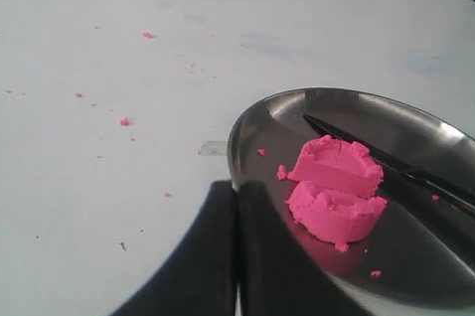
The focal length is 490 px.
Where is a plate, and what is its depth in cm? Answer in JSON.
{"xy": [438, 259], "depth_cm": 35.6}
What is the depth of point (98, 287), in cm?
29.3
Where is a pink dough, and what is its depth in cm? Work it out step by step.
Location: (339, 165)
Edge pixels: (299, 155), (382, 175)
Apparent size = √((382 − 299)² + (175 − 155)²) = 85 px
Actual size ≈ 6.6 cm
Depth = focal length × actual size ÷ apparent size = 490 × 6.6 ÷ 85 = 38.0 cm
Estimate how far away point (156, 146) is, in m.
0.42
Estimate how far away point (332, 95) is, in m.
0.52
